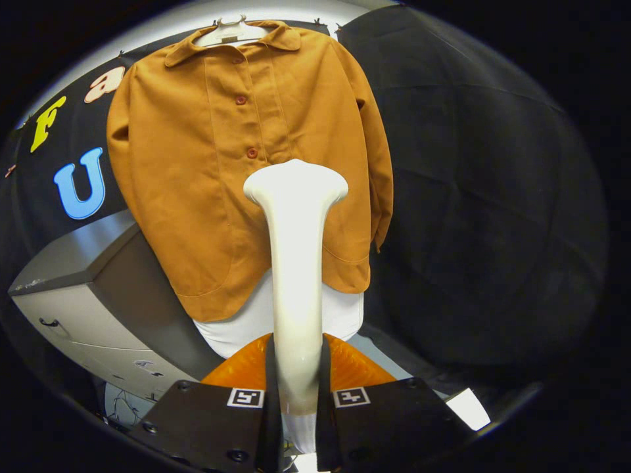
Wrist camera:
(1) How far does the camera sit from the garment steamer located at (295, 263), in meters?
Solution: The garment steamer located at (295, 263) appears at a camera distance of 0.128 m.
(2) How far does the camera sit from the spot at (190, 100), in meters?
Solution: The spot at (190, 100) appears at a camera distance of 0.212 m.
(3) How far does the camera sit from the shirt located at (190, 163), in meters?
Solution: The shirt located at (190, 163) appears at a camera distance of 0.255 m.
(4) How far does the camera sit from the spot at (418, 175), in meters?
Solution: The spot at (418, 175) appears at a camera distance of 0.607 m.
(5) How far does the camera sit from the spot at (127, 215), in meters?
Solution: The spot at (127, 215) appears at a camera distance of 0.295 m.
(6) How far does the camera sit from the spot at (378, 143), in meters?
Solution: The spot at (378, 143) appears at a camera distance of 0.342 m.
